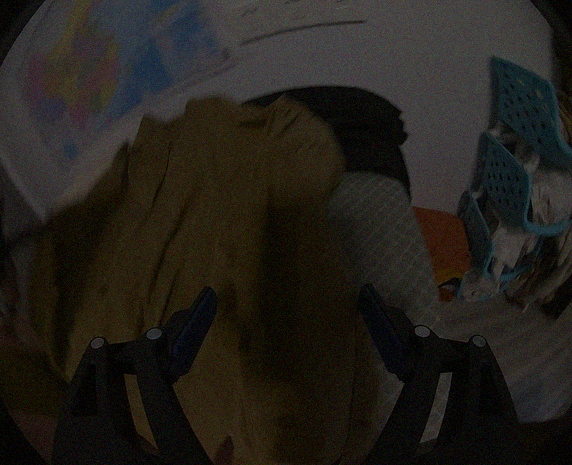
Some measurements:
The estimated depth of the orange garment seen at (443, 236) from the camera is 0.50 metres.
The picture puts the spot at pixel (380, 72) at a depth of 0.33 metres.
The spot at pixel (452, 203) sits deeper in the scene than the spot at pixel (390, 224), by 0.32 metres.
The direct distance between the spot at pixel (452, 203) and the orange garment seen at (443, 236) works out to 0.11 metres.
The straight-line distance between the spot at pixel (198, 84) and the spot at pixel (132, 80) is 0.20 metres.
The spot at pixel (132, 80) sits 0.35 metres from the camera.
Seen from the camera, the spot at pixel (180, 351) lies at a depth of 0.07 metres.
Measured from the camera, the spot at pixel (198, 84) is 0.39 metres away.
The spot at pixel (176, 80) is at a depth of 0.38 metres.
